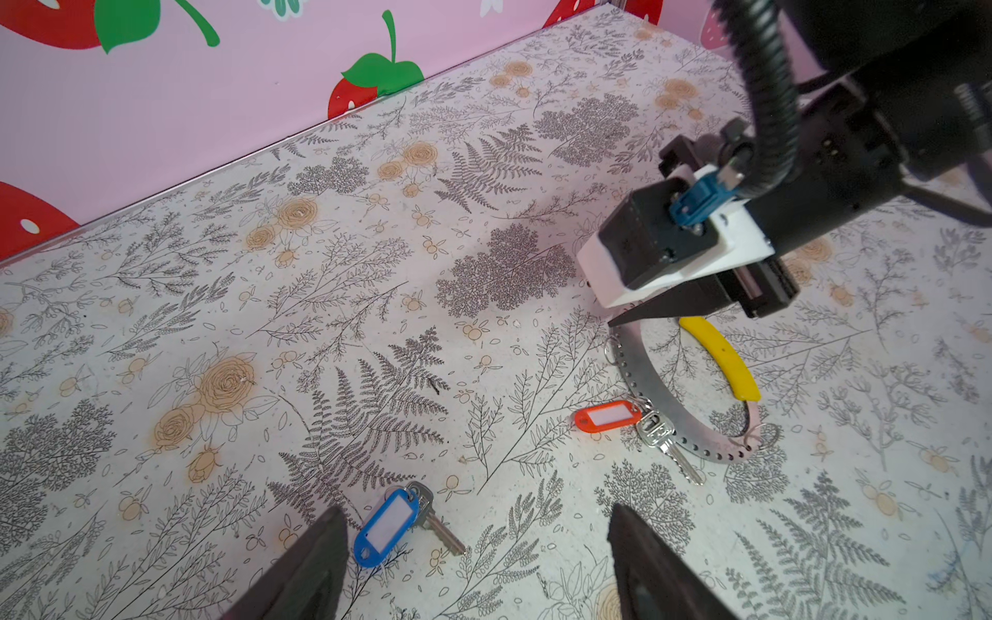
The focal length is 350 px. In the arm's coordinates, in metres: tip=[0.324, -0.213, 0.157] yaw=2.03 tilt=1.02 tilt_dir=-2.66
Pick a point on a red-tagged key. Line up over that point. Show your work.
Red-tagged key: pixel (618, 414)
Spot straight below the gripper: (485, 542)
Error right in the image ≈ 0.098 m
Error up in the image ≈ 0.074 m
Image right, in the arm's axes = (cos(yaw), sin(yaw)) = (cos(2.03), sin(2.03)) = (-0.443, 0.896)
Image up, in the arm's axes = (-sin(yaw), cos(yaw)) = (-0.896, -0.443)
Move = error right × image right + error up × image up = 0.098 × (-0.443, 0.896) + 0.074 × (-0.896, -0.443) = (-0.110, 0.055) m
Goal = tip + move = (0.324, -0.213) + (-0.110, 0.055) = (0.214, -0.158) m
Distance to move = √((-0.110)² + 0.055²) = 0.123 m
Lined up already (within 0.02 m)? 0.123 ≥ 0.02, so no
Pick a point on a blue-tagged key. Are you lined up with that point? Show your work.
Blue-tagged key: pixel (394, 517)
Spot straight below the gripper: (485, 542)
Error right in the image ≈ -0.059 m
Error up in the image ≈ 0.012 m
Image right, in the arm's axes = (cos(yaw), sin(yaw)) = (cos(2.03), sin(2.03)) = (-0.443, 0.896)
Image up, in the arm's axes = (-sin(yaw), cos(yaw)) = (-0.896, -0.443)
Move = error right × image right + error up × image up = -0.059 × (-0.443, 0.896) + 0.012 × (-0.896, -0.443) = (0.015, -0.058) m
Goal = tip + move = (0.324, -0.213) + (0.015, -0.058) = (0.339, -0.271) m
Distance to move = √(0.015² + (-0.058)²) = 0.060 m
Lined up (within 0.02 m)? 0.060 ≥ 0.02, so no
